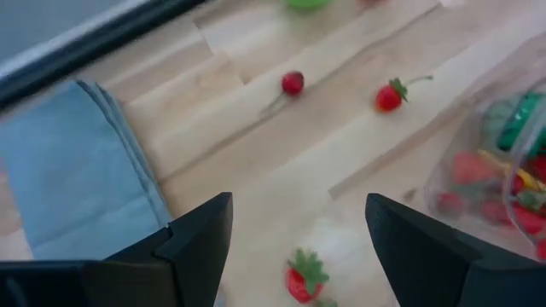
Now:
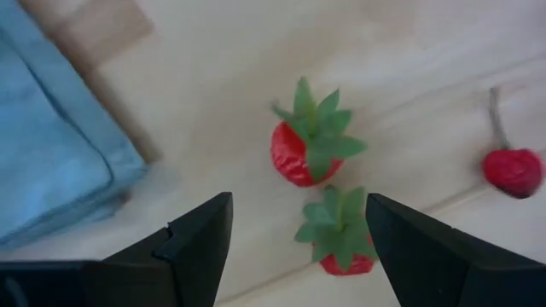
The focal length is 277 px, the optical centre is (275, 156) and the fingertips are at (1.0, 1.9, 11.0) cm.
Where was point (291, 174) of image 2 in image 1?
[298, 294]
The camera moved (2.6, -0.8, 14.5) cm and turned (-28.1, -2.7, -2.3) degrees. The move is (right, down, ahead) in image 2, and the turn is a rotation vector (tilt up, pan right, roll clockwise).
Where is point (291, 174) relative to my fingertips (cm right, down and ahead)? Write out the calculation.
Match in image 1: (298, 294)
Lens distortion: small, but the shift is too small to rely on once the turn is undone
Depth by eye ≈ 10.9 cm
Right of the camera = (x - centre x) * depth / focal length = (291 - 275) * 10.9 / 277 = 0.6 cm
Down from the camera = (y - centre y) * depth / focal length = (174 - 156) * 10.9 / 277 = 0.7 cm
Offset = (right, down, depth) - fingertips = (0.6, 0.7, 10.9) - (1.0, 1.9, 11.0) = (-0.4, -1.2, -0.1) cm
Between the fingers? maybe
